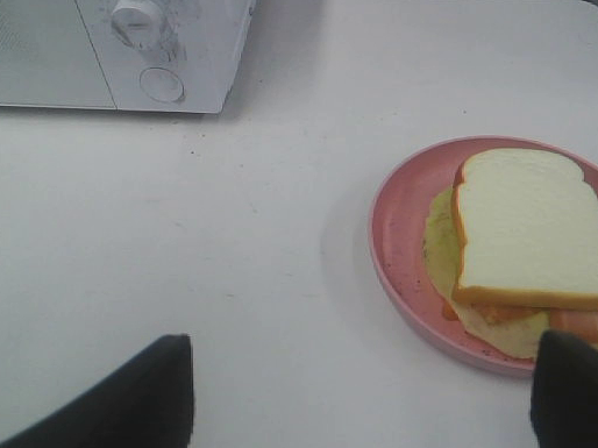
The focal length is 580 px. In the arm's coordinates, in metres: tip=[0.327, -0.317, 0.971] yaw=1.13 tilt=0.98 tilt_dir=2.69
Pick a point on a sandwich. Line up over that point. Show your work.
Sandwich: at (535, 244)
Where the gripper would land: below the picture
Error right in the picture ≈ 0.125 m
Error up in the picture ≈ 0.165 m
Picture right, in the arm's axes = (cos(yaw), sin(yaw)) = (cos(1.13), sin(1.13)) = (0.427, 0.904)
Picture up, in the arm's axes = (-sin(yaw), cos(yaw)) = (-0.904, 0.427)
Move = error right × picture right + error up × picture up = 0.125 × (0.427, 0.904) + 0.165 × (-0.904, 0.427) = (-0.096, 0.183) m
New position = tip + move = (0.327, -0.317) + (-0.096, 0.183) = (0.231, -0.134) m
Distance to move = √((-0.096)² + 0.183²) = 0.207 m
Lined up before the move (within 0.02 m)? 0.207 ≥ 0.02, so no
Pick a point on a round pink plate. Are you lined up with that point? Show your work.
Round pink plate: at (393, 239)
Where the gripper would land: below the picture
Error right in the picture ≈ 0.036 m
Error up in the picture ≈ 0.196 m
Picture right, in the arm's axes = (cos(yaw), sin(yaw)) = (cos(1.13), sin(1.13)) = (0.427, 0.904)
Picture up, in the arm's axes = (-sin(yaw), cos(yaw)) = (-0.904, 0.427)
Move = error right × picture right + error up × picture up = 0.036 × (0.427, 0.904) + 0.196 × (-0.904, 0.427) = (-0.162, 0.116) m
New position = tip + move = (0.327, -0.317) + (-0.162, 0.116) = (0.165, -0.201) m
Distance to move = √((-0.162)² + 0.116²) = 0.199 m
Lined up (within 0.02 m)? 0.199 ≥ 0.02, so no
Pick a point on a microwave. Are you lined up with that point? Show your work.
Microwave: at (121, 36)
Where the gripper would land: below the picture
Error right in the picture ≈ -0.171 m
Error up in the picture ≈ 0.327 m
Picture right, in the arm's axes = (cos(yaw), sin(yaw)) = (cos(1.13), sin(1.13)) = (0.427, 0.904)
Picture up, in the arm's axes = (-sin(yaw), cos(yaw)) = (-0.904, 0.427)
Move = error right × picture right + error up × picture up = -0.171 × (0.427, 0.904) + 0.327 × (-0.904, 0.427) = (-0.369, -0.015) m
New position = tip + move = (0.327, -0.317) + (-0.369, -0.015) = (-0.042, -0.332) m
Distance to move = √((-0.369)² + (-0.015)²) = 0.369 m
Lined up (within 0.02 m)? 0.369 ≥ 0.02, so no
